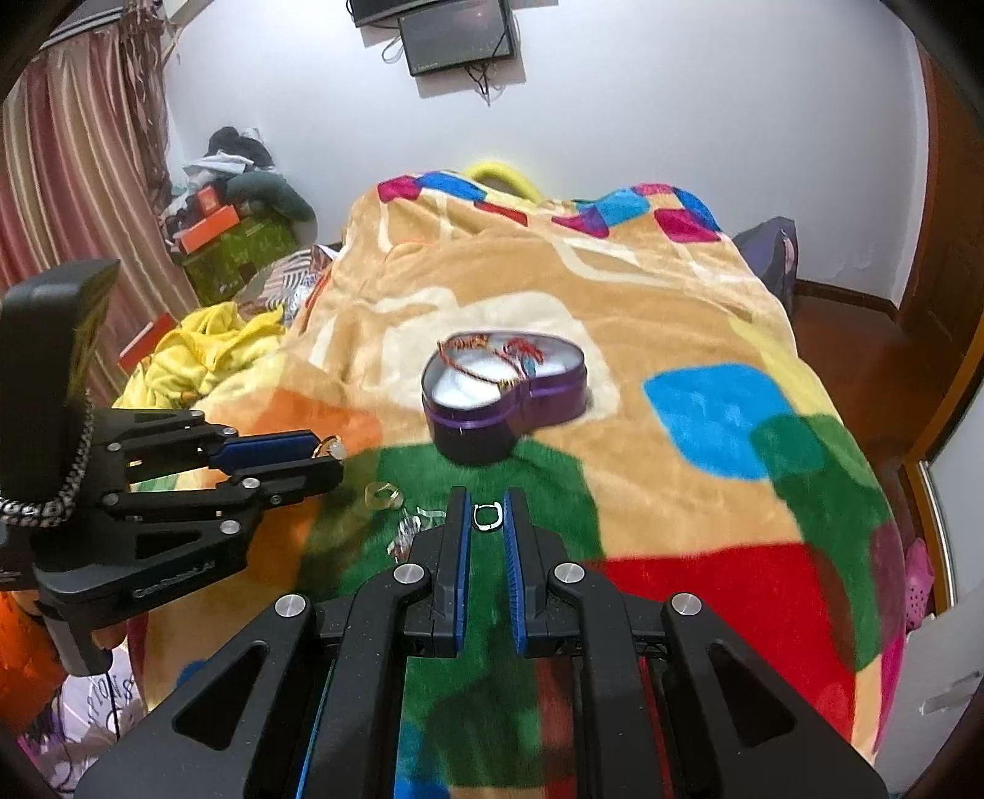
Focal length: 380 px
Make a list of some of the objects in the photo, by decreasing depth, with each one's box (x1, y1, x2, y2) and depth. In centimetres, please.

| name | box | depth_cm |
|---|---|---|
| green box | [181, 217, 298, 306] | 136.6 |
| orange box | [178, 205, 240, 254] | 116.2 |
| orange box | [197, 186, 222, 217] | 111.6 |
| yellow cloth | [114, 302, 285, 409] | 57.7 |
| beaded bracelet | [437, 333, 544, 393] | 25.6 |
| purple heart-shaped tin | [421, 331, 589, 465] | 19.2 |

